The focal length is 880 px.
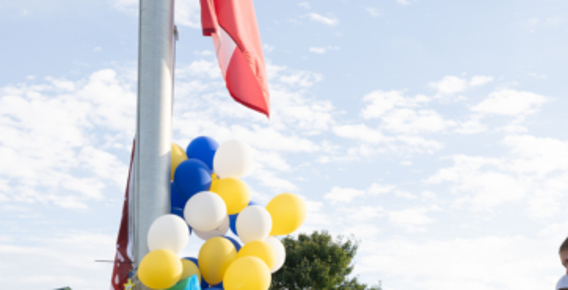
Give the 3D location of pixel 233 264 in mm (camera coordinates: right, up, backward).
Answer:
(-391, -911, -6648)

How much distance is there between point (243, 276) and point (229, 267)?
0.18m

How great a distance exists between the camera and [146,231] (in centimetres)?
660

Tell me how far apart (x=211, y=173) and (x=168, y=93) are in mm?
894

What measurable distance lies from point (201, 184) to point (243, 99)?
0.85m

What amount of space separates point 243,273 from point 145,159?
3.80 feet

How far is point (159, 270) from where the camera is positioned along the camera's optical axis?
20.3 feet

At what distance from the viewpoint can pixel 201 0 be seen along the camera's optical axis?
7474 millimetres

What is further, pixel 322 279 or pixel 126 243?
pixel 322 279

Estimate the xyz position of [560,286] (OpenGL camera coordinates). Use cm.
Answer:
(144, -73, -457)

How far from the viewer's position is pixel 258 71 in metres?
7.54

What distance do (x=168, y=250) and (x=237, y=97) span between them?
165cm

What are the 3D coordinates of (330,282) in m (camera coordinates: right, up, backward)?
(1.70, -5.10, -32.19)

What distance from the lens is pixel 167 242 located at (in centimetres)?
637

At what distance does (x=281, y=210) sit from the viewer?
7.53m

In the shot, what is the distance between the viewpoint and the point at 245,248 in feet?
23.1

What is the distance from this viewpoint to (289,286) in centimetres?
3220

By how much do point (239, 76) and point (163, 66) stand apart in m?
0.80

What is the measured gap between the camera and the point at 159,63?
685 centimetres

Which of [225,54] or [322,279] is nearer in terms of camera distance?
[225,54]
